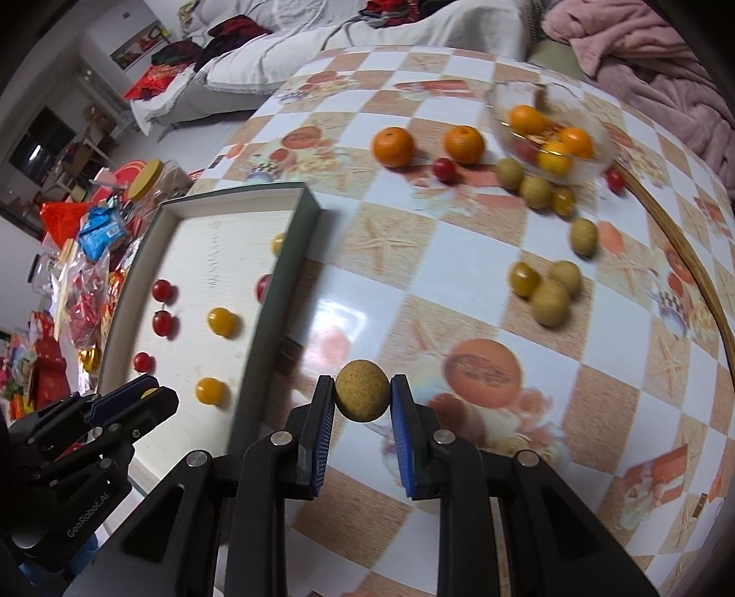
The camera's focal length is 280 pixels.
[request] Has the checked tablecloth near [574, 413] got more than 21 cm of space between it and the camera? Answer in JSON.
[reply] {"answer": false}
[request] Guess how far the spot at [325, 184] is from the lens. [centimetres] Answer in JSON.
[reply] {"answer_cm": 23.9}
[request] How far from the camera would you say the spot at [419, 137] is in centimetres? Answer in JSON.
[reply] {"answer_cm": 23.2}
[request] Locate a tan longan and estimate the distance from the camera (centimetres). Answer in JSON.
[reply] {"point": [362, 391], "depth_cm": 10.8}
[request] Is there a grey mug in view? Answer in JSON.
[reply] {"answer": false}
